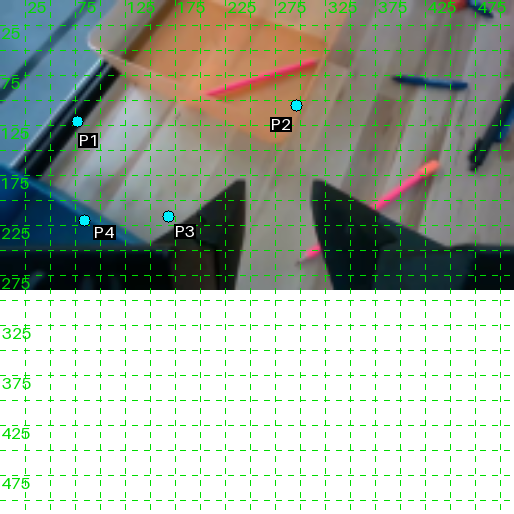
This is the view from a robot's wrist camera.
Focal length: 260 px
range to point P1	0.33 metres.
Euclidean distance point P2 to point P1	0.28 metres.
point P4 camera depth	0.29 metres.
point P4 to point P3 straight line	0.09 metres.
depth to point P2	0.33 metres.
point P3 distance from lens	0.29 metres.
